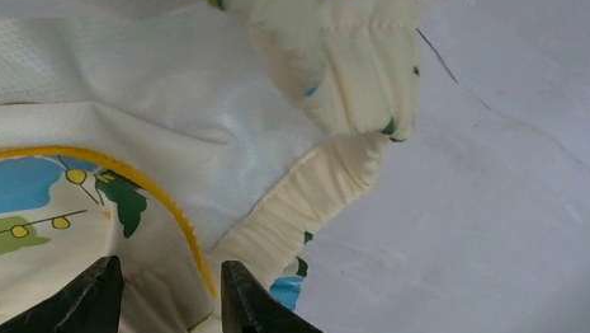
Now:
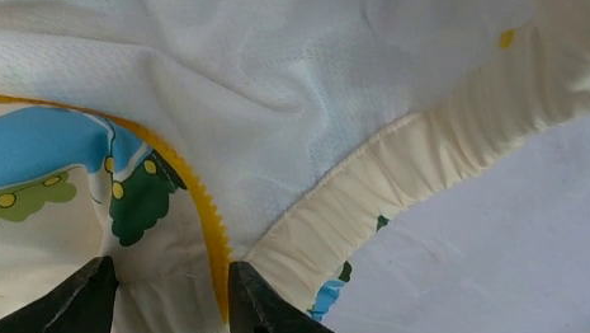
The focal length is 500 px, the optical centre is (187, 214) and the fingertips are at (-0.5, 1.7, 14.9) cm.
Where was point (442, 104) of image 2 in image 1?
[334, 140]
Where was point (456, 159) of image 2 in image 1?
[349, 182]
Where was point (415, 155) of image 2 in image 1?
[322, 181]
